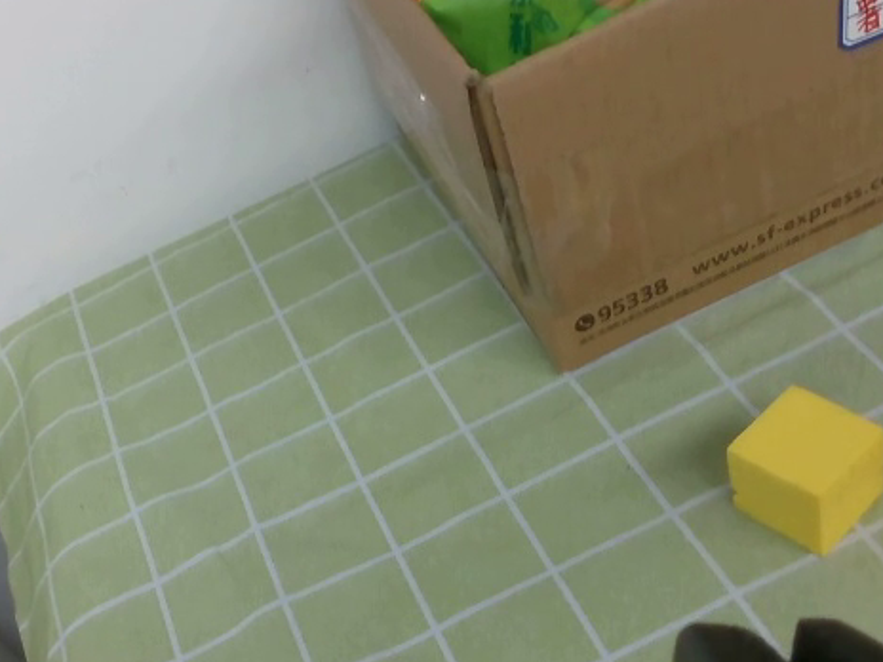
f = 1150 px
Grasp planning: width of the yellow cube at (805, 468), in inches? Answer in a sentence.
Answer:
A grasp on the yellow cube at (805, 468) requires a jaw opening of about 2.0in.
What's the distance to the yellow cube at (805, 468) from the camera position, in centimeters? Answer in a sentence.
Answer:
The yellow cube at (805, 468) is at a depth of 38.3cm.
